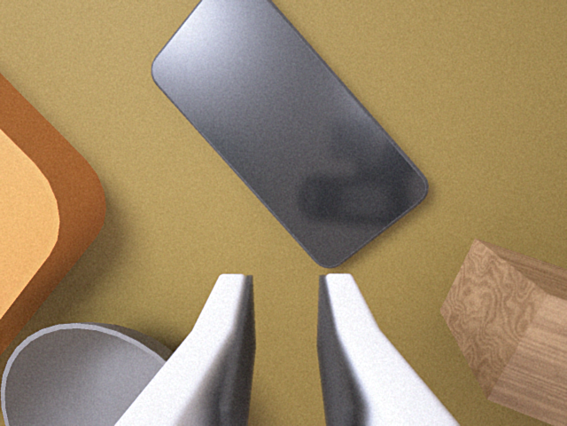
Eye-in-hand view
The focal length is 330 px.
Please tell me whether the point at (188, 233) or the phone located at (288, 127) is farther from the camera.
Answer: The point at (188, 233)
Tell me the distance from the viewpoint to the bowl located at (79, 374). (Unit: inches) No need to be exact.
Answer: Approx. 9 inches
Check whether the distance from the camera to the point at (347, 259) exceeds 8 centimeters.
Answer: Yes
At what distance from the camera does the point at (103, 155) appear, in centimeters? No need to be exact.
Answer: Approx. 20 centimeters
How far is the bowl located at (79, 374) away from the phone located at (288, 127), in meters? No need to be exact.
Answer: Approx. 0.22 meters
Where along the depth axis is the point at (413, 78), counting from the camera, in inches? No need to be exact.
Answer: Approx. 6 inches
